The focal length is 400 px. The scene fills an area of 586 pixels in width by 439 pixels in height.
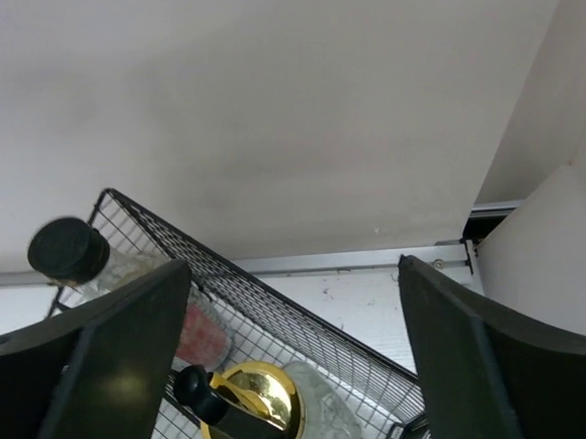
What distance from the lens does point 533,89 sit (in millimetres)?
287

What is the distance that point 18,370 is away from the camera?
0.213 feet

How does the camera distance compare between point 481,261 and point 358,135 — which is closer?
point 358,135

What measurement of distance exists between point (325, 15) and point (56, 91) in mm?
205

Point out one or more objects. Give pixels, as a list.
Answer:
- clear bottle [326, 419]
- gold pourer cap [253, 409]

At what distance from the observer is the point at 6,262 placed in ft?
1.747

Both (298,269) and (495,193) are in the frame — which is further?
(298,269)

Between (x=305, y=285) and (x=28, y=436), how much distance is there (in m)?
0.420

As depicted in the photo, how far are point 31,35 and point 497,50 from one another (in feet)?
1.008

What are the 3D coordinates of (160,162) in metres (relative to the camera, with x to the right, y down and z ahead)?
(-0.120, -0.052, 0.365)

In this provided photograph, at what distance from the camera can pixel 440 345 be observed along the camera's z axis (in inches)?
4.11

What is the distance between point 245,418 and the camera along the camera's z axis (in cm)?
11.6

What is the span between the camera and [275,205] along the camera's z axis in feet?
1.388

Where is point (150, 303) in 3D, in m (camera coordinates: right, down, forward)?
(-0.041, 0.024, 0.116)

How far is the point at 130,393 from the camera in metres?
0.103

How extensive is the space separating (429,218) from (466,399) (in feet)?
1.235

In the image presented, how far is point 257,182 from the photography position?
391 mm

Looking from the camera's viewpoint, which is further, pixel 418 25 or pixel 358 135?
pixel 358 135
